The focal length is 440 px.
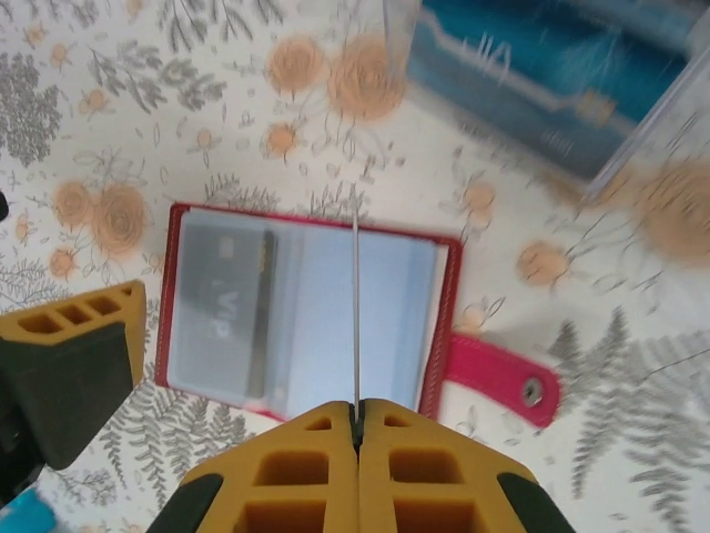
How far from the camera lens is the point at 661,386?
16.6 centimetres

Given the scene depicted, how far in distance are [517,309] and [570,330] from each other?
0.072 feet

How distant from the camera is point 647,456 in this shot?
6.62 inches

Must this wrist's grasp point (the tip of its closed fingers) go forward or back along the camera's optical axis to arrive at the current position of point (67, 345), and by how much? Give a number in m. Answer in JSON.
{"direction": "forward", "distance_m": 0.042}

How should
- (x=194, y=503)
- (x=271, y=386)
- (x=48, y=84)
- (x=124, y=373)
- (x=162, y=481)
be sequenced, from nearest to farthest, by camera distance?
(x=194, y=503) < (x=124, y=373) < (x=271, y=386) < (x=162, y=481) < (x=48, y=84)

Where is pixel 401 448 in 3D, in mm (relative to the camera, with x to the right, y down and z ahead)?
(7, 30, 71)

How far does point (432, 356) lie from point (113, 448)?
210 mm

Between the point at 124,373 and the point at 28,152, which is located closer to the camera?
the point at 124,373

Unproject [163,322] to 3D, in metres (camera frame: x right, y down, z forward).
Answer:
(-0.111, 0.033, 0.251)

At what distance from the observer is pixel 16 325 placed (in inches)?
5.26

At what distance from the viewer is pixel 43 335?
0.443 ft

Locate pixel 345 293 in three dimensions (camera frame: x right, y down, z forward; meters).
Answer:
(-0.005, 0.013, 0.210)

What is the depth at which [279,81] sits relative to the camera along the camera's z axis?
8.85 inches

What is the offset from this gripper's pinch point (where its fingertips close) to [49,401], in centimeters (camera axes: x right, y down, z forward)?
(-9.7, 0.8, 4.2)

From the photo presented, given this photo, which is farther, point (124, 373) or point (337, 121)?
point (337, 121)

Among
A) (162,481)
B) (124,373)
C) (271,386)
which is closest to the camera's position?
(124,373)

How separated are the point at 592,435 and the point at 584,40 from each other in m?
0.146

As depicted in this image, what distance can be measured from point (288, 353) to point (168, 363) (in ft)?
0.263

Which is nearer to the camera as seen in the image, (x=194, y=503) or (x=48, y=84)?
(x=194, y=503)

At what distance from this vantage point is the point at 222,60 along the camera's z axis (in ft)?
0.777

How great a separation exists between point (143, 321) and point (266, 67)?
142 millimetres

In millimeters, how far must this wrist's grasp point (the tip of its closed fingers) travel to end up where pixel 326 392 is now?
127

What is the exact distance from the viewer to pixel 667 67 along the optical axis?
12.6cm

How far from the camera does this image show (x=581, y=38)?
136mm

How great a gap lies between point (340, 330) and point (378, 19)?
0.149 metres

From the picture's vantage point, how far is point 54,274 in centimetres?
28.6

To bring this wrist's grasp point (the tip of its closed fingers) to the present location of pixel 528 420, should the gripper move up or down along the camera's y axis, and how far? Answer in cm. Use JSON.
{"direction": "down", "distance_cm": 2.6}
